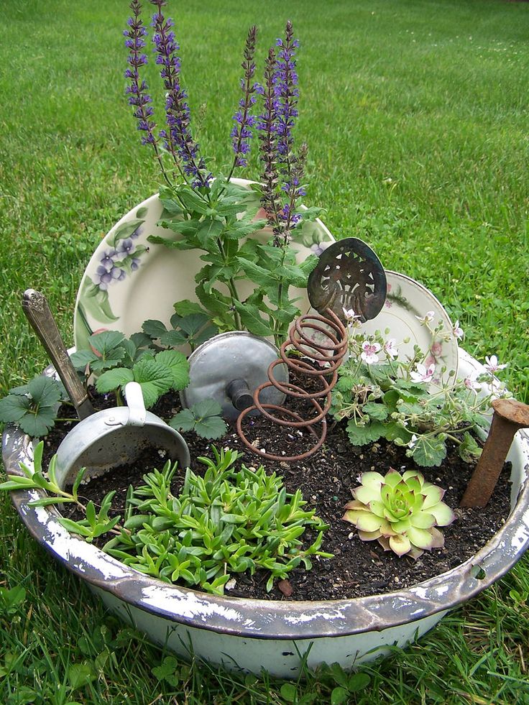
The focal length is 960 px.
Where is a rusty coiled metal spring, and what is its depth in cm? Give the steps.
Location: (302, 367)
Opposite edges: (269, 459), (331, 311)
Size in pixels = sqrt((331 - 269)^2 + (459 - 311)^2) = 160 px
True size: about 13.8 cm
Depth = focal length * true size / size in pixels = 960 * 13.8 / 160 = 82.8 cm
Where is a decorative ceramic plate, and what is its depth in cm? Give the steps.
Location: (155, 274)
Opposite edges: (77, 293), (325, 228)
Size in pixels = sqrt((325 - 77)^2 + (293 - 228)^2) = 256 px
True size: about 24.0 cm
Depth = focal length * true size / size in pixels = 960 * 24.0 / 256 = 90.0 cm
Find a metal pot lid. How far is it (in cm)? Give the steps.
Location: (233, 372)
Opposite edges: (180, 394), (284, 365)
Size in pixels = sqrt((284 - 180)^2 + (394 - 365)^2) = 108 px
True size: about 9.5 cm
Depth = focal length * true size / size in pixels = 960 * 9.5 / 108 = 84.4 cm
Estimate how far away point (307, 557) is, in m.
0.74
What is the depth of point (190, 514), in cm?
74.6
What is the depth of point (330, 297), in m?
0.87
